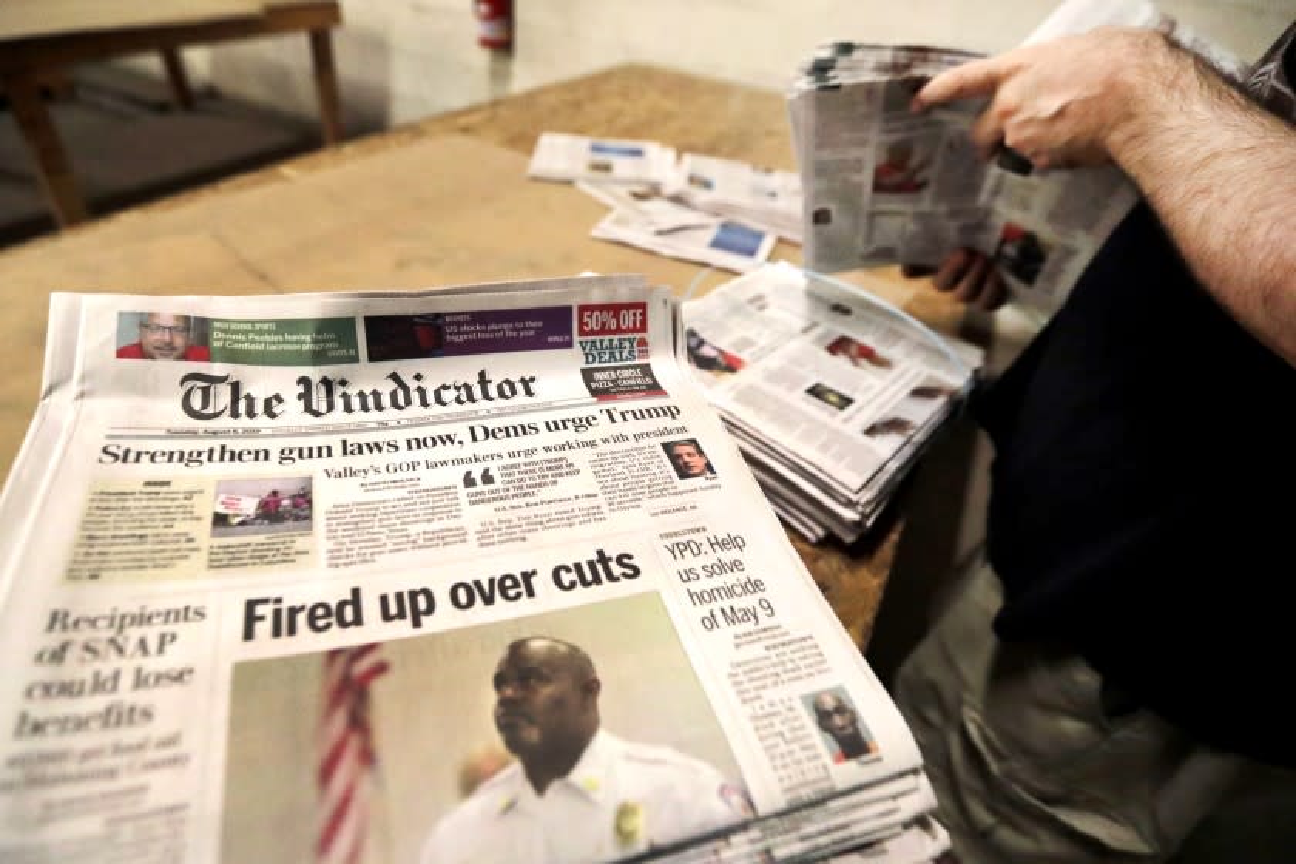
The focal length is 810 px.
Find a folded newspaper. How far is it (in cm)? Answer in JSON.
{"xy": [824, 391], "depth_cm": 75.9}
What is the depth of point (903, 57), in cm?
81.3
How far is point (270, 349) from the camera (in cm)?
62.0
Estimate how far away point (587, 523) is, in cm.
56.7
